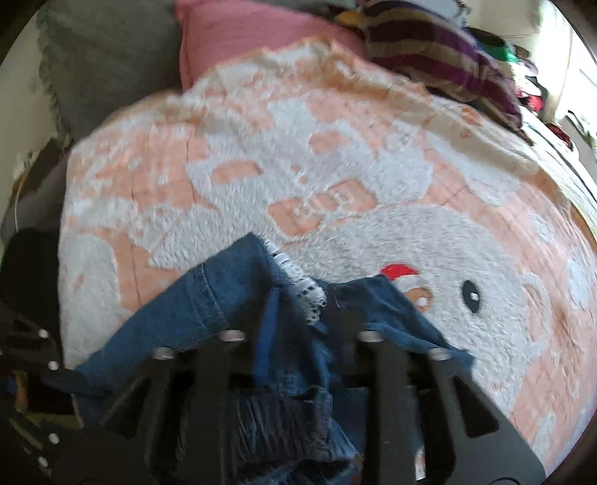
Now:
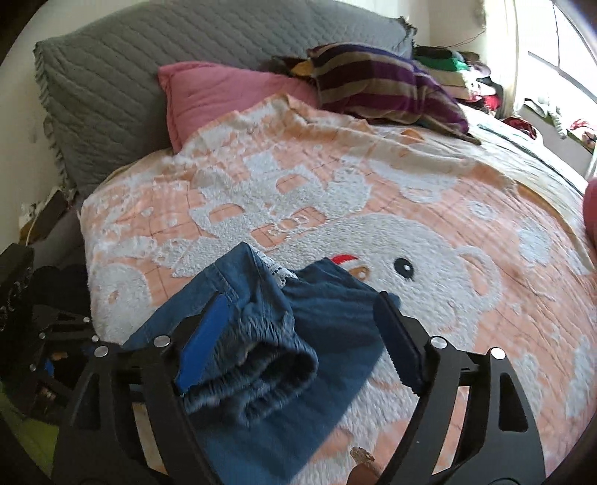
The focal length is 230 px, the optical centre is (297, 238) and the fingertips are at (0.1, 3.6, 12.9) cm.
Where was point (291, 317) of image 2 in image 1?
[326, 396]
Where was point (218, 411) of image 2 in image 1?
out of view
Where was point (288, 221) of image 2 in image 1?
[323, 198]
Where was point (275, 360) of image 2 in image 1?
[293, 466]
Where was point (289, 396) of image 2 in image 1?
out of view
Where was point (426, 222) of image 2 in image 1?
[494, 232]
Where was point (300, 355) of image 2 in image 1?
[333, 462]
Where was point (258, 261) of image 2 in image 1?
[277, 275]
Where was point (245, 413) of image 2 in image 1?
out of view
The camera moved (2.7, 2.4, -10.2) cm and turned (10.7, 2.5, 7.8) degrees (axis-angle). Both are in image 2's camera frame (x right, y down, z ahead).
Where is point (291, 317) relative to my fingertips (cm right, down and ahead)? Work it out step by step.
In image 1: (326, 396)
Lens distortion: too large to triangulate
Depth ≈ 17.9 cm
Right of the camera ≈ -0.5 cm
Down from the camera ≈ 6.4 cm
Offset = (right, down, depth) - fingertips = (-0.5, 6.4, 17.9) - (0.1, 3.6, 12.9) = (-0.6, 2.8, 5.0) cm
Between the fingers? no
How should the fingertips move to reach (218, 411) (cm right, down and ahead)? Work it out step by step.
In image 1: out of view, so can't triangulate
Depth ≈ 11.9 cm
Right of the camera ≈ -5.5 cm
Down from the camera ≈ 12.0 cm
Offset = (right, down, depth) - fingertips = (-5.5, 12.0, 11.9) - (0.1, 3.6, 12.9) = (-5.6, 8.4, -1.0) cm
Between the fingers? no
